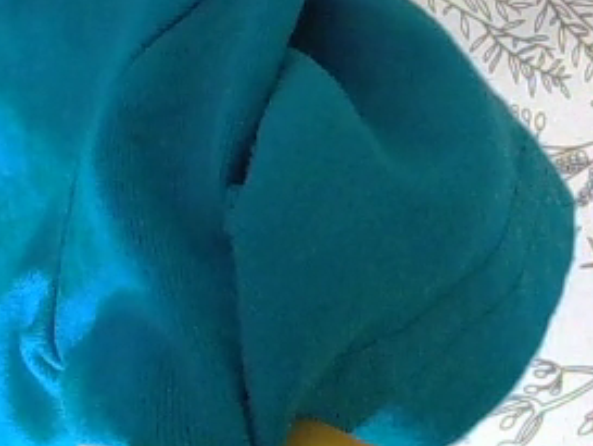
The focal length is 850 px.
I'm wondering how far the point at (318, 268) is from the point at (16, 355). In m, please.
Estimated: 0.122 metres.

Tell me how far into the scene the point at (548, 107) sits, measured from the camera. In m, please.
Looks like 0.241 metres.

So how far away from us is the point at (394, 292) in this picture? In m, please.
About 0.109 metres.

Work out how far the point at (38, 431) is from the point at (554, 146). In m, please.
Approximately 0.156 metres.

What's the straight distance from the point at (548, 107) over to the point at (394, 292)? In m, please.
0.150 metres or so.

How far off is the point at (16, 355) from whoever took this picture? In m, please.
About 0.197 metres.

